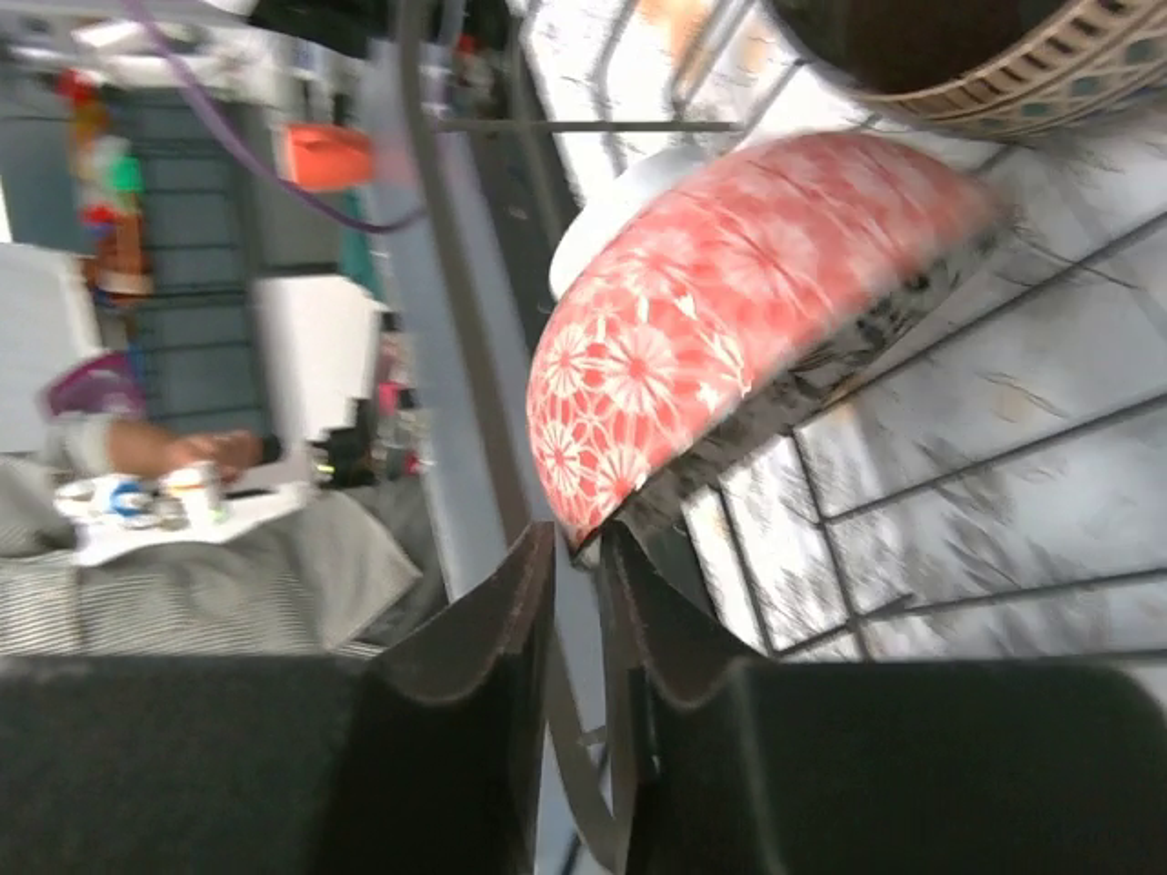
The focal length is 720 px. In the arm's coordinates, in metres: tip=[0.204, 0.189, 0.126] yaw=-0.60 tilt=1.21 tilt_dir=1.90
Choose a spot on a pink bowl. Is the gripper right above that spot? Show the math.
Pink bowl: at (768, 277)
Spot straight below the gripper: (960, 467)
Error right in the image ≈ 0.026 m, after correcting for the viewing angle (in raw pixels, the point is left of the landing spot)
Error up in the image ≈ 0.053 m
Image right, in the arm's axes = (cos(yaw), sin(yaw)) = (cos(-0.60), sin(-0.60)) = (0.825, -0.565)
Image up, in the arm's axes = (-sin(yaw), cos(yaw)) = (0.565, 0.825)
Move = error right * image right + error up * image up = 0.026 * (0.825, -0.565) + 0.053 * (0.565, 0.825) = (0.051, 0.029) m
New position = tip + move = (0.204, 0.189) + (0.051, 0.029) = (0.255, 0.218) m
Length of the move = sqrt(0.051^2 + 0.029^2) = 0.059 m
Lined up (within 0.02 m)? 0.059 >= 0.02, so no
